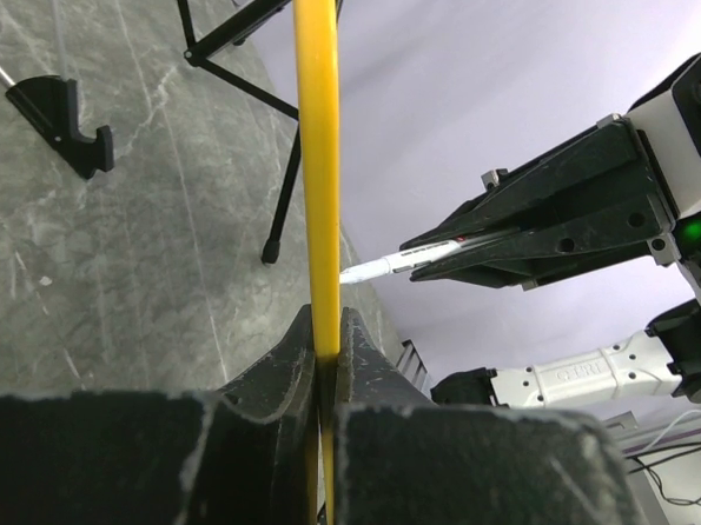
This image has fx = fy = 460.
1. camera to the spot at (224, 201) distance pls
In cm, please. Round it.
It's roughly 50cm from the lens.
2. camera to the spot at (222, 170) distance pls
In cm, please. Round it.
It's roughly 52cm from the lens.
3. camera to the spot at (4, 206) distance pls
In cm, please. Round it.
It's roughly 27cm from the lens.
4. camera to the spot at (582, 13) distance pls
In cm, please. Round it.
It's roughly 70cm from the lens.
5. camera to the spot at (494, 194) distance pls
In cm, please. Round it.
It's roughly 25cm from the lens.
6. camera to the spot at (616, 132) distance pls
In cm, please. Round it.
It's roughly 22cm from the lens.
